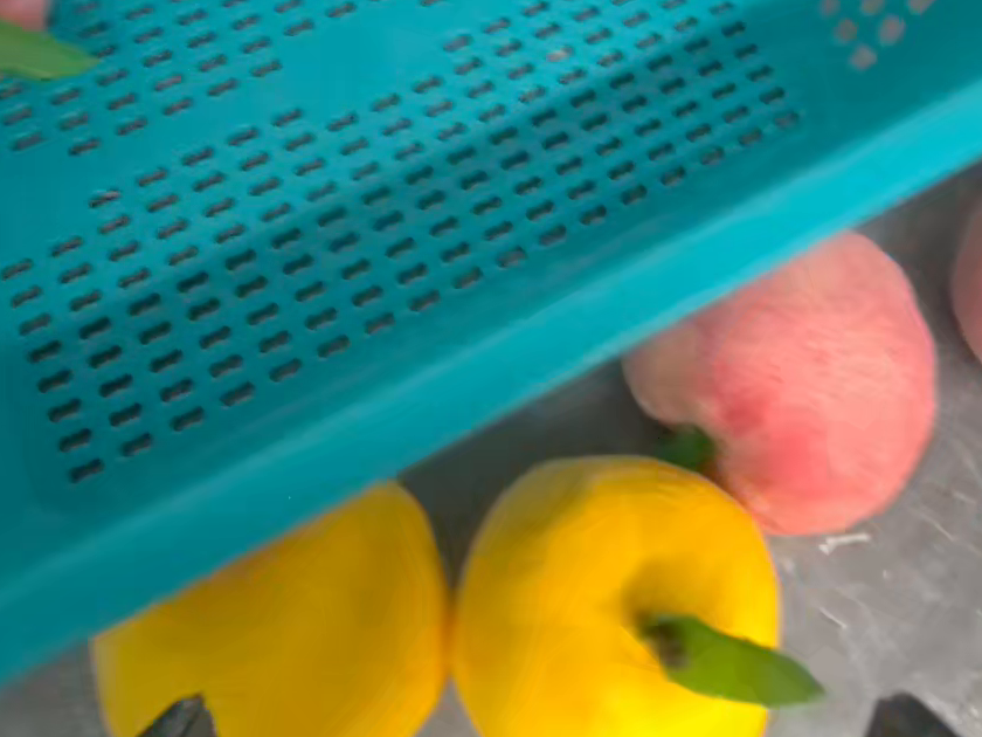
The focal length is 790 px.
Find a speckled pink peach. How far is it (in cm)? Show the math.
Pixel: (799, 370)
Opposite edges: (717, 452), (929, 333)
Size in the image = sqrt((929 - 717)^2 + (452 - 333)^2) = 243 px
Real size: about 5.8 cm
Depth = focal length * real size / size in the image = 790 * 5.8 / 243 = 18.9 cm
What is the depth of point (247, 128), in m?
0.26
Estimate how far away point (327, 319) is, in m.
0.24
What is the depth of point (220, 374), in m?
0.23
